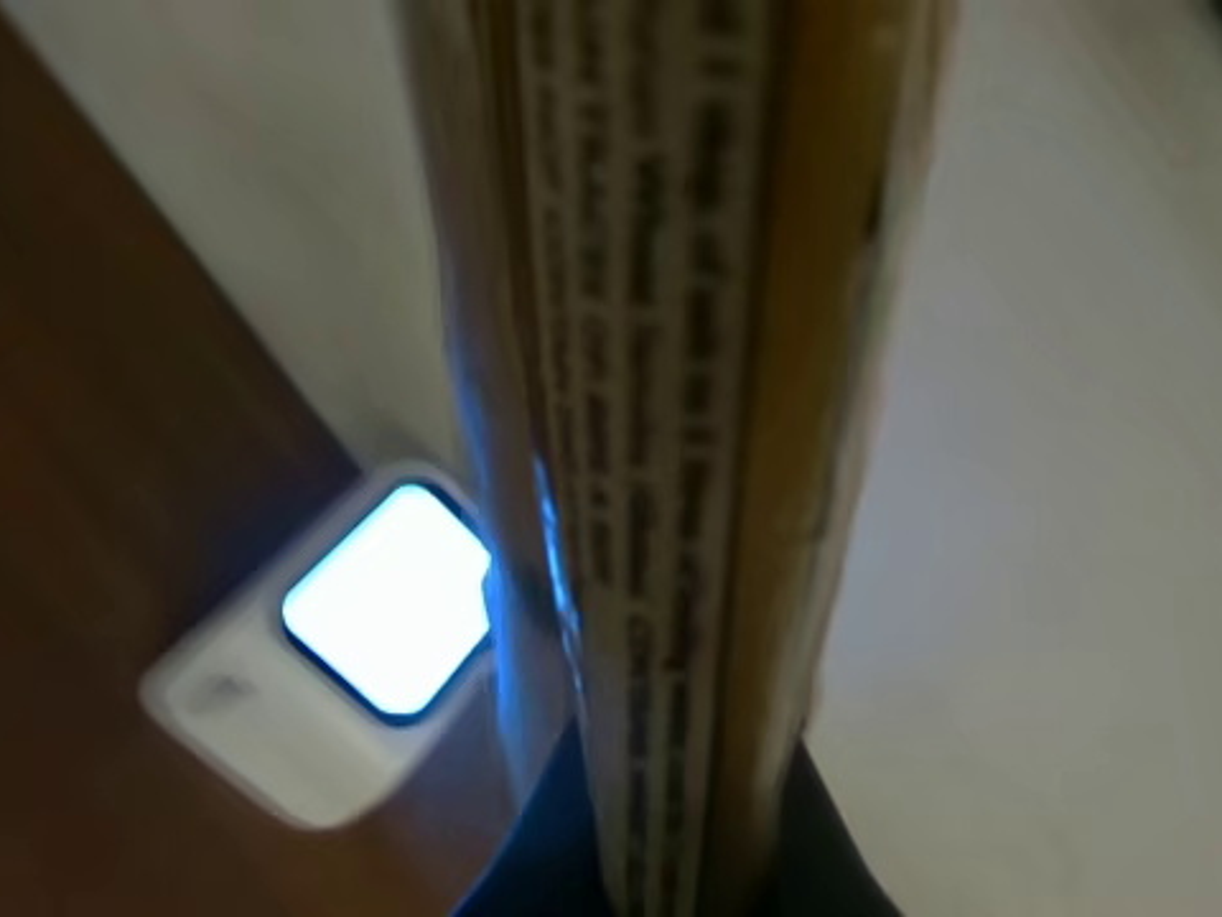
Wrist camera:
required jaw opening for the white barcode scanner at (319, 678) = 9.2cm
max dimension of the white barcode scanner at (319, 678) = 13.2cm
